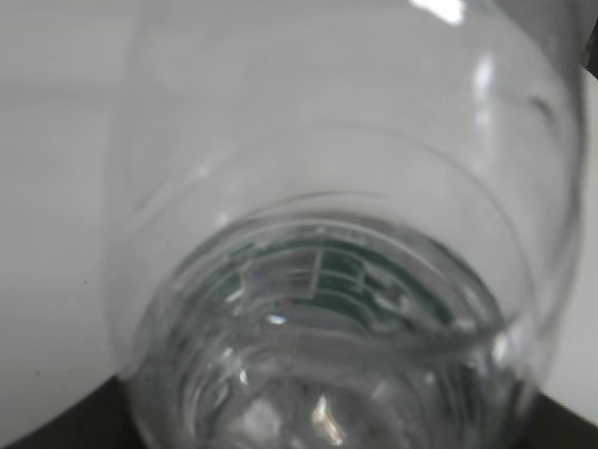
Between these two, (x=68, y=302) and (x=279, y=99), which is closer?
(x=68, y=302)

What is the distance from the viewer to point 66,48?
0.36m

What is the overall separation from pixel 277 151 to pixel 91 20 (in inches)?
10.02

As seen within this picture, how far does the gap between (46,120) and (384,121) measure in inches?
8.37

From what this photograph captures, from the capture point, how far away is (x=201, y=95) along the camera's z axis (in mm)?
309

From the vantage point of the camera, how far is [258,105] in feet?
1.01

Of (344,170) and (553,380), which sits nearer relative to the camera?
(553,380)

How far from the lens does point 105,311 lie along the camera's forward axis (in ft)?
0.61

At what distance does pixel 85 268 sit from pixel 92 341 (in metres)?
0.04

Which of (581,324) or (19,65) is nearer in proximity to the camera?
(581,324)

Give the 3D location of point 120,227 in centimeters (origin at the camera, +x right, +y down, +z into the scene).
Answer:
(-8.5, 0.9, 22.0)

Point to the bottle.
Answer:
[327,215]

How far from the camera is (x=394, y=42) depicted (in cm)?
37.9

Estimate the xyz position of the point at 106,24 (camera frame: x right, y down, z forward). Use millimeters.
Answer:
(-167, -159, 401)

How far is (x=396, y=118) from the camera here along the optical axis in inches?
11.91

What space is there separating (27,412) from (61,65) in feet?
0.88

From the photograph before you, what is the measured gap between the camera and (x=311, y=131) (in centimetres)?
28.7

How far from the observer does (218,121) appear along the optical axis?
0.29 metres
